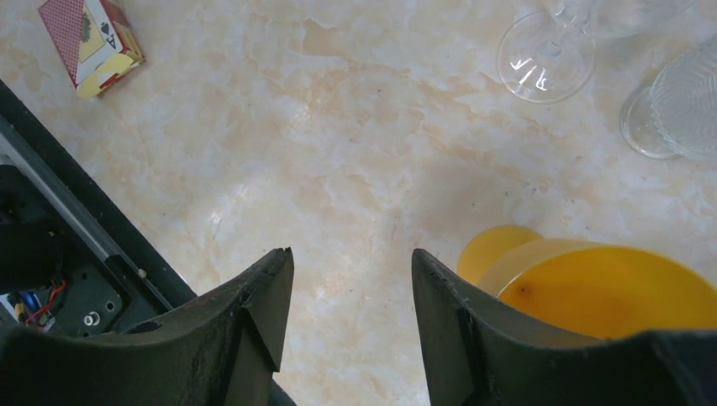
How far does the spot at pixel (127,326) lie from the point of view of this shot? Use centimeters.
Around 34 cm
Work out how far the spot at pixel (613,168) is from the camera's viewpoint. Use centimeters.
Around 26 cm
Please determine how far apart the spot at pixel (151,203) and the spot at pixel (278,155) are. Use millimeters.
Around 135 mm
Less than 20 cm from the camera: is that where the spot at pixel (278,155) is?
Nope
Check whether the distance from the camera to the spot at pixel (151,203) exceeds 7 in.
Yep
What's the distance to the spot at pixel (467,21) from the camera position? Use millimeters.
Around 282 mm
